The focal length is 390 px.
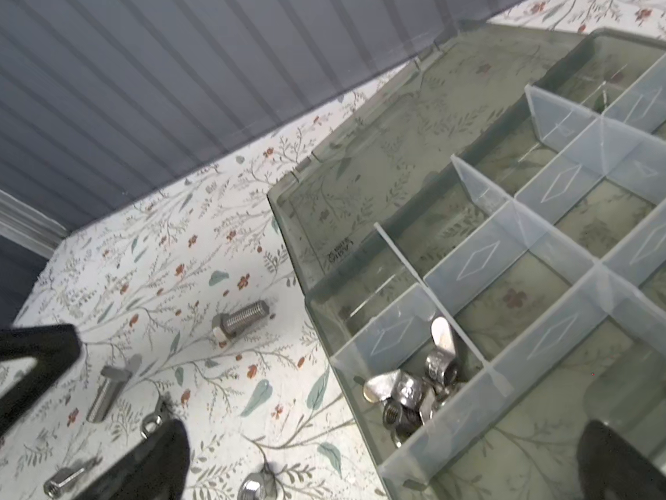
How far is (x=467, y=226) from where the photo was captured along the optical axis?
0.995 feet

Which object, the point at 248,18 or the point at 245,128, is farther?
the point at 245,128

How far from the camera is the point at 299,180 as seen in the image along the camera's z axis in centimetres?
46.7

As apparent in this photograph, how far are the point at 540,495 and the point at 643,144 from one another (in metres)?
0.187

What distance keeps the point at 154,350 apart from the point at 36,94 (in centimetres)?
42.2

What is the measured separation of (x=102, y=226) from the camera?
732mm

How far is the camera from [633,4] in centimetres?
31.2

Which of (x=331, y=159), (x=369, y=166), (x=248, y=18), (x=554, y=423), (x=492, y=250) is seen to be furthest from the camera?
(x=248, y=18)

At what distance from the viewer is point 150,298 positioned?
52.0 cm

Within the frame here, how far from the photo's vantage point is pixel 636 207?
0.232 metres

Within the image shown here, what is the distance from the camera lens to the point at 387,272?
315 millimetres

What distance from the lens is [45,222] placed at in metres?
0.844

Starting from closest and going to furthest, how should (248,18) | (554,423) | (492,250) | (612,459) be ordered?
(612,459)
(554,423)
(492,250)
(248,18)

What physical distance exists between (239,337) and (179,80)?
374mm

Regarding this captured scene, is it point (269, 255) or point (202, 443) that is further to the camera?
point (269, 255)

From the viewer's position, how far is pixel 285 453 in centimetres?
30.2

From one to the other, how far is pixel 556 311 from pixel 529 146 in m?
0.166

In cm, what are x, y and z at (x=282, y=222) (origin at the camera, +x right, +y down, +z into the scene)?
(-5.2, -2.9, 43.1)

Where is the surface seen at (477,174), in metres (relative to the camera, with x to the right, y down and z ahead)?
(0.096, -0.047, 0.247)

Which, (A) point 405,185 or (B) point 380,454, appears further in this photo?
(A) point 405,185

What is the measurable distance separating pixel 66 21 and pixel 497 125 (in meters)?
0.549

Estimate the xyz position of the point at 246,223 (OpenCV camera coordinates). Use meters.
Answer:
(-0.101, -0.032, 0.488)

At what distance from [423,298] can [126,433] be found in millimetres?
330
